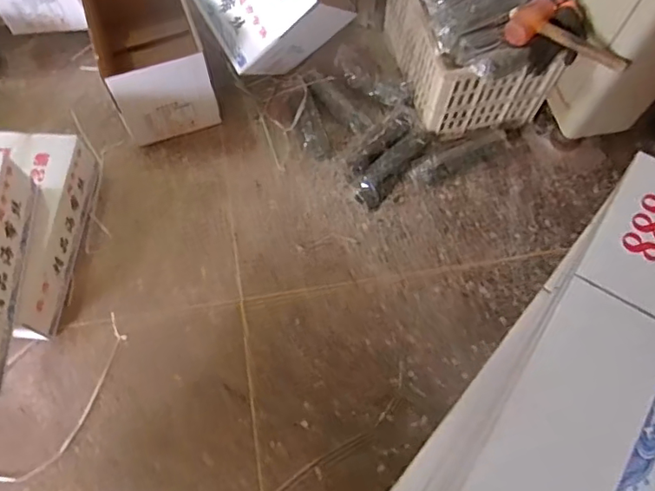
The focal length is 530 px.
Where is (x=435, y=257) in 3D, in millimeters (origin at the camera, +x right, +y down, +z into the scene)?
(299, 32, 1563)

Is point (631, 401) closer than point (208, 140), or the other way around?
point (631, 401)

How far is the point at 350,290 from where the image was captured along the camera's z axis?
4.920 ft

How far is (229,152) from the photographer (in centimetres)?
168.8

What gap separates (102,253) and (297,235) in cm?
56.9

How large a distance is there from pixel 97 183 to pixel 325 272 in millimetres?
763

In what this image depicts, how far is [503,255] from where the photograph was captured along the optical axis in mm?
1552

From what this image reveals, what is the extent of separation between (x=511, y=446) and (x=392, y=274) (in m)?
0.806

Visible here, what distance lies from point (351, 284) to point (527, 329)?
69.3 centimetres

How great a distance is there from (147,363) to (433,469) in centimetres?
88.0

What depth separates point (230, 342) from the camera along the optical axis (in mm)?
1401

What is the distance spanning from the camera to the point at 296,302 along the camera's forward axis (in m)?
1.478

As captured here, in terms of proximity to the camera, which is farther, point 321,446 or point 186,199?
point 186,199

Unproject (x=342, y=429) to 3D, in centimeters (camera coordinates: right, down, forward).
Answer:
(2.9, 45.3, 134.1)

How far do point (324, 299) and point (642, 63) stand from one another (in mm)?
992

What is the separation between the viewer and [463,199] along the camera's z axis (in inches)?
65.12

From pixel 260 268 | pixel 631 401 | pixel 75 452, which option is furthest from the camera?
pixel 260 268

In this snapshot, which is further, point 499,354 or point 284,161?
point 284,161

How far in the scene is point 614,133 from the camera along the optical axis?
1.703 metres

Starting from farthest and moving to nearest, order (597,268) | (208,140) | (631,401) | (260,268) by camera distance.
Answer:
1. (208,140)
2. (260,268)
3. (597,268)
4. (631,401)

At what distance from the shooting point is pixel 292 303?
1.476m

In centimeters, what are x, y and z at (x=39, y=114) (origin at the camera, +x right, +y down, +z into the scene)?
(-98.9, -44.6, 172.1)

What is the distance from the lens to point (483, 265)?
1.535m
